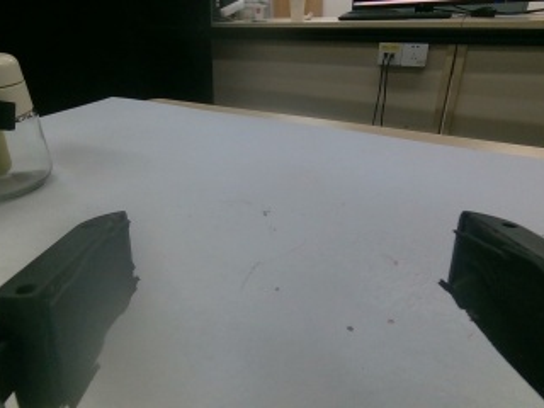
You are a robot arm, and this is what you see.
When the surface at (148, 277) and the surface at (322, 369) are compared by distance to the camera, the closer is the surface at (322, 369).
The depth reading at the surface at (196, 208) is 299 mm.
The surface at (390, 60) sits 1415 mm from the camera.
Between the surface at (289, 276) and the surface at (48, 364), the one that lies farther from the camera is the surface at (289, 276).
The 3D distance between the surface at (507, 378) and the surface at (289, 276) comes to 114 mm.
